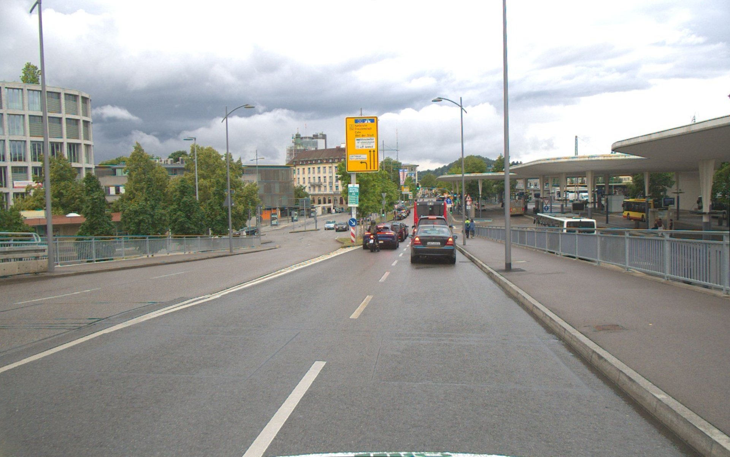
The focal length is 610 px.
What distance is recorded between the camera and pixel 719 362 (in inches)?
233

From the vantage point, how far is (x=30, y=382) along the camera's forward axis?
5662 mm

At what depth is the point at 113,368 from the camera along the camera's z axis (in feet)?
20.6

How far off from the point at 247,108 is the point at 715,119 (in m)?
25.4

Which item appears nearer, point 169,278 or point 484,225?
point 169,278

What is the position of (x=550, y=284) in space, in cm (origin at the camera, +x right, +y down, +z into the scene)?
(383, 121, 1314)

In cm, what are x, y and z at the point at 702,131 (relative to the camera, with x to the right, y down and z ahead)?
(1226, -326, 2268)

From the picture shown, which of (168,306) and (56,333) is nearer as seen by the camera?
(56,333)

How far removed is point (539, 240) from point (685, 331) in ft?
64.4

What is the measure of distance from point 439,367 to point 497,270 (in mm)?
10852

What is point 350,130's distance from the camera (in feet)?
141

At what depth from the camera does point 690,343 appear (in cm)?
670

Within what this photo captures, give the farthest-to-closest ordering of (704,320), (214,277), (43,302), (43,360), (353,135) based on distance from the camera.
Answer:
(353,135) → (214,277) → (43,302) → (704,320) → (43,360)

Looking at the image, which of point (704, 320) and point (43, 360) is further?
point (704, 320)

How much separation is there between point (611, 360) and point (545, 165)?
50958 mm

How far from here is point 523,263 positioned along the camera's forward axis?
19004 mm

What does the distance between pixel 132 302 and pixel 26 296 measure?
3433 mm

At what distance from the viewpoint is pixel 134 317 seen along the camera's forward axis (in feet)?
30.4

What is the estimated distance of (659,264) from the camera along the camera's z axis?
13047 millimetres

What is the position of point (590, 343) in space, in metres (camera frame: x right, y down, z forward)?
(2.58, 1.32, 7.20)

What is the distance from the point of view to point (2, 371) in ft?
19.8

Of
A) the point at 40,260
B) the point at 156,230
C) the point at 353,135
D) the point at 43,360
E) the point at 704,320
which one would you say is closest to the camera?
the point at 43,360

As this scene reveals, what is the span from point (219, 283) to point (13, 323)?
6.64 m
